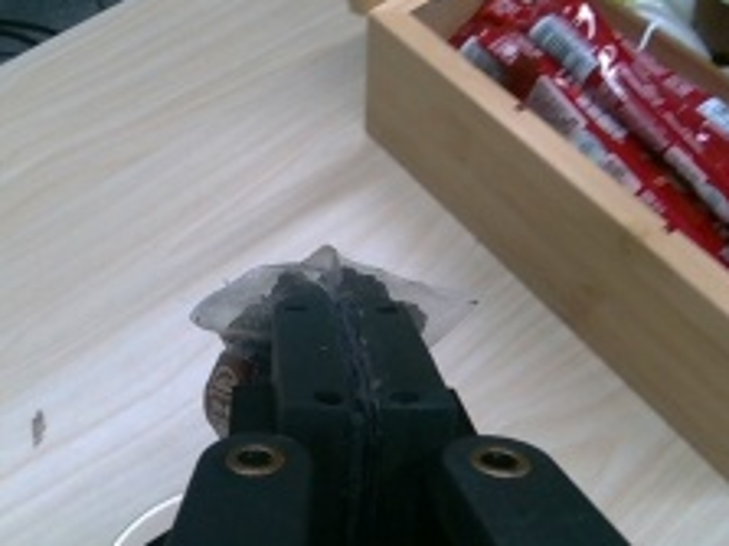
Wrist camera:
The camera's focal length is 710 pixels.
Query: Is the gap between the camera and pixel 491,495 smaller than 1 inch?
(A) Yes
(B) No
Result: B
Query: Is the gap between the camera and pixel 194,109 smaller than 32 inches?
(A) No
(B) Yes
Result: B
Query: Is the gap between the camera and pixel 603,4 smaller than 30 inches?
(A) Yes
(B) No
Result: A
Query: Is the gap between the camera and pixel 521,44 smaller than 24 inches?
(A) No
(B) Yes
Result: B
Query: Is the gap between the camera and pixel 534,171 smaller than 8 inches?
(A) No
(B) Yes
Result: A
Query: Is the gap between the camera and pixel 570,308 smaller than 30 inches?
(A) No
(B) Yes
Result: B
